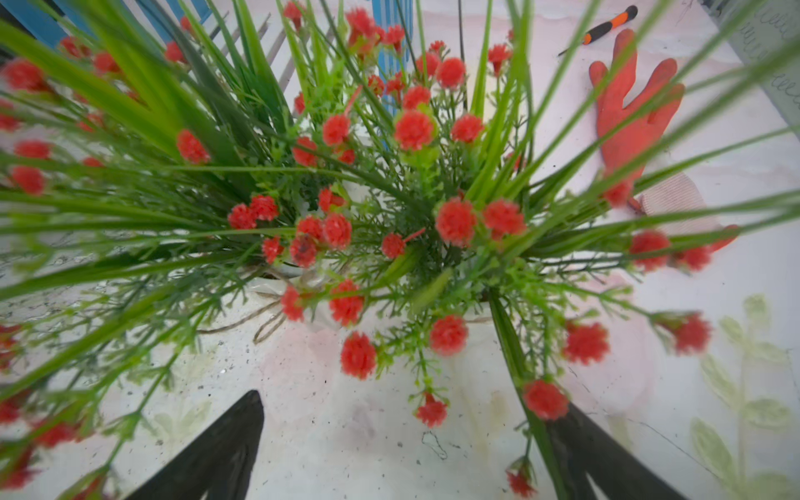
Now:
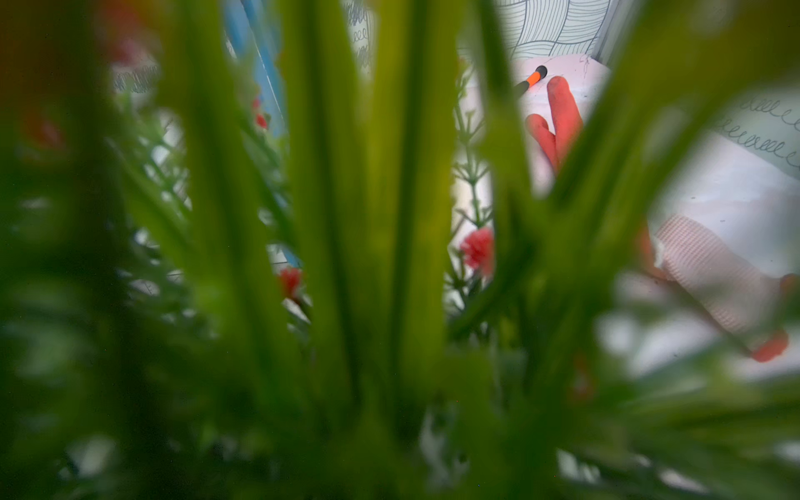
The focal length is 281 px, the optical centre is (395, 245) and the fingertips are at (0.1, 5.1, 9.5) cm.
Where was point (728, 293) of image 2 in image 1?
[679, 222]
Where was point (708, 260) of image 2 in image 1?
[682, 205]
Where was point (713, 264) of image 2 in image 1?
[683, 208]
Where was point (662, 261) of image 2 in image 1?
[640, 196]
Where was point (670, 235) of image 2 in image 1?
[662, 183]
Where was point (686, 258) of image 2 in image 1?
[663, 199]
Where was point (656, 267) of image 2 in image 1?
[634, 199]
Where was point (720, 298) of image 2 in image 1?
[671, 228]
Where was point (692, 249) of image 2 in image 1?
[674, 195]
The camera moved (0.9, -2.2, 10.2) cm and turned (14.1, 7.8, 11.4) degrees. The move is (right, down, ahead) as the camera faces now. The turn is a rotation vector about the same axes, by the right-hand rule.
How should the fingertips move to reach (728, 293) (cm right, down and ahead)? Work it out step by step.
Match in image 1: (679, 222)
Lens distortion: small
Corrected for the turn = (679, 222) rotated by (-14.1, -7.8, -11.4) degrees = (606, 244)
Disparity in x = 606 - 728 = -122 px
Pixels from centre = 606 - 395 = 211 px
Depth = (focal length * move right - pixels from centre * move ahead) / disparity = (281 * 0.9 - 211 * 10.2) / (-122) = (252.9 - 2152.2) / (-122) = -1899.3 / (-122) = 15.6 cm
Right of the camera ~ 18.6 cm
Down from the camera ~ 2.5 cm
From the fingertips = (right, down, depth) - fingertips = (18.6, 2.5, 15.6) - (0.1, 5.1, 9.5) = (18.5, -2.6, 6.1) cm
Between the fingers? no
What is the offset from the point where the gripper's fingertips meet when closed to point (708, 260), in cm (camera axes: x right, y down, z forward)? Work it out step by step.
Match in image 1: (682, 205)
Lens distortion: small
Corrected for the turn = (682, 205) rotated by (-14.1, -7.8, -11.4) degrees = (603, 230)
Disparity in x = 603 - 708 = -105 px
Pixels from centre = 603 - 395 = 208 px
Depth = (focal length * move right - pixels from centre * move ahead) / disparity = (281 * 0.9 - 208 * 10.2) / (-105) = (252.9 - 2121.6) / (-105) = -1868.7 / (-105) = 17.8 cm
Right of the camera = (x - centre x) * depth / focal length = (708 - 395) * 17.8 / 281 = 19.8 cm
Down from the camera = (y - centre y) * depth / focal length = (260 - 245) * 17.8 / 281 = 1.0 cm
From the fingertips = (right, down, depth) - fingertips = (19.8, 1.0, 17.8) - (0.1, 5.1, 9.5) = (19.7, -4.1, 8.3) cm
Between the fingers? no
